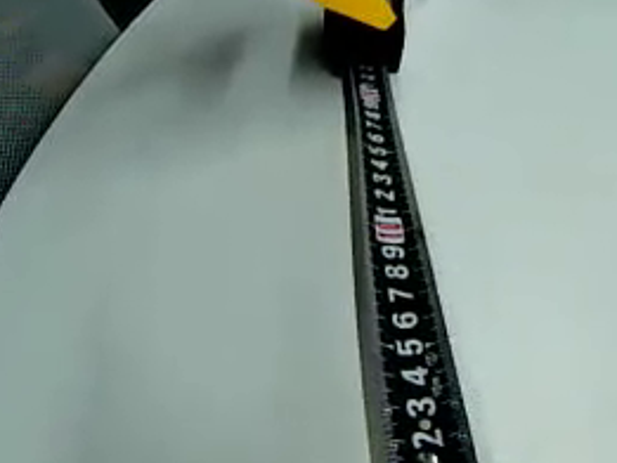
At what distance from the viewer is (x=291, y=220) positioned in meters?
0.203

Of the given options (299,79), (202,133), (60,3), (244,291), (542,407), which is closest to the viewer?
(542,407)

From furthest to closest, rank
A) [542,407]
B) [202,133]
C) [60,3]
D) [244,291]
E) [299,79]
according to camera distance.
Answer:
[60,3] > [299,79] > [202,133] > [244,291] > [542,407]

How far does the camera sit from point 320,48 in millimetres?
310

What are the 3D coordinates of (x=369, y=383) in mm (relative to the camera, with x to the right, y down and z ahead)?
(17, 46, 147)

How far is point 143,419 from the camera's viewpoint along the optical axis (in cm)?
15.1

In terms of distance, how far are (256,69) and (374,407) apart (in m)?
0.226

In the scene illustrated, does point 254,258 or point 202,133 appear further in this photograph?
point 202,133

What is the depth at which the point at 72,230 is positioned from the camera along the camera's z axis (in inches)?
8.70

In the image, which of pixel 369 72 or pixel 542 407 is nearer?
pixel 542 407

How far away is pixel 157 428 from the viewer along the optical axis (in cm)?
14.8

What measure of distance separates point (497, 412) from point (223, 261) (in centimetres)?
11.4

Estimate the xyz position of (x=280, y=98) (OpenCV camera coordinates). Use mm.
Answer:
(-18, -73, 272)

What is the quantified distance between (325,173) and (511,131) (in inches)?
3.70

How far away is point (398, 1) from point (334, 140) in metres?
0.096

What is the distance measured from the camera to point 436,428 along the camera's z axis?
12.0cm

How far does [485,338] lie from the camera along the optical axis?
152 millimetres

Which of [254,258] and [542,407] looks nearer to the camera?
[542,407]

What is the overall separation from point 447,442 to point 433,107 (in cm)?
17.9

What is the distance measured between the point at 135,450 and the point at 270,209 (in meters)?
0.110

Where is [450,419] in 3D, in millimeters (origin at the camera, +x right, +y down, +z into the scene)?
(36, 51, 124)

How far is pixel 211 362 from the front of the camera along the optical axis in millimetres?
162

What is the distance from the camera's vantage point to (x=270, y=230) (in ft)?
0.658
